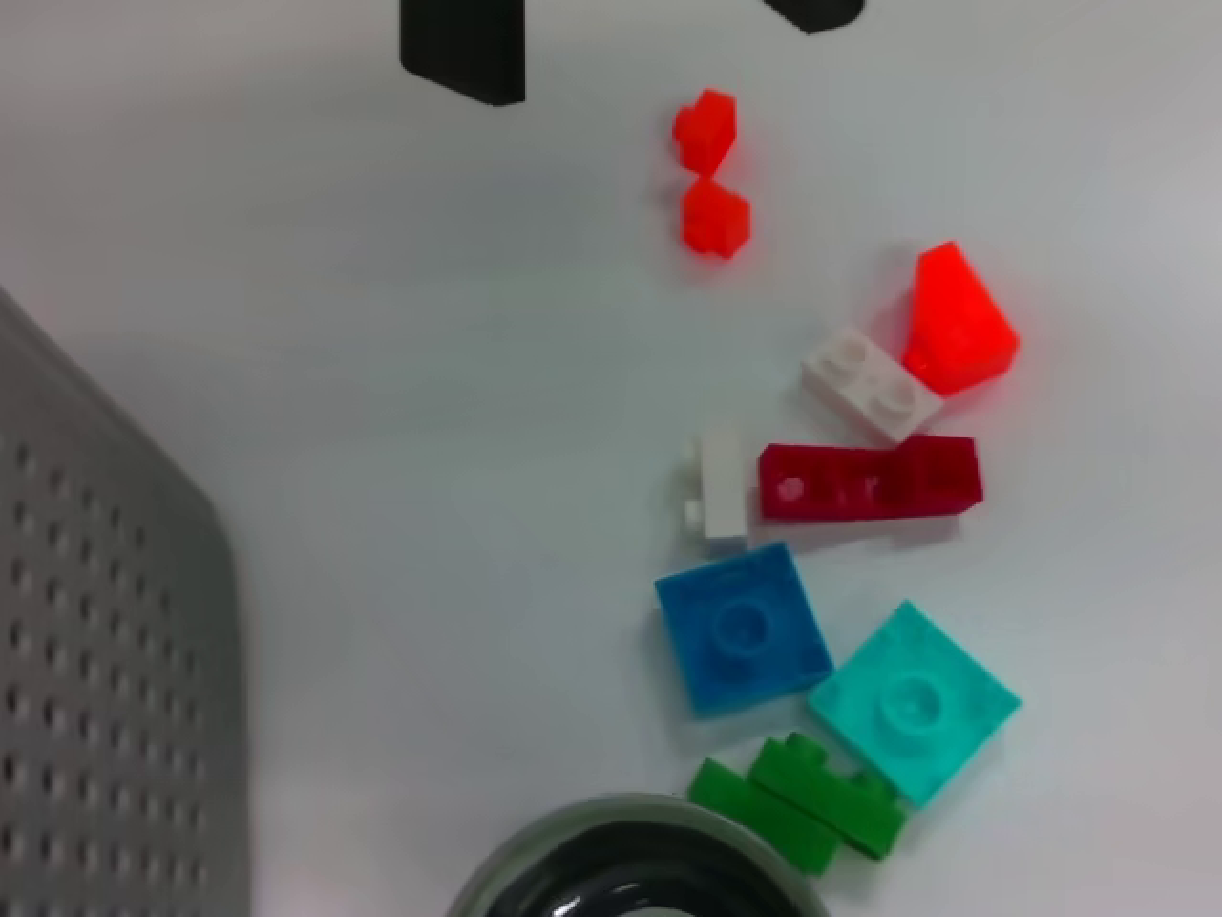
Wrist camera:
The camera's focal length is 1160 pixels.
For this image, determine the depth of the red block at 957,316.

Around 280 mm

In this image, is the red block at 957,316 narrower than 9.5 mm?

No

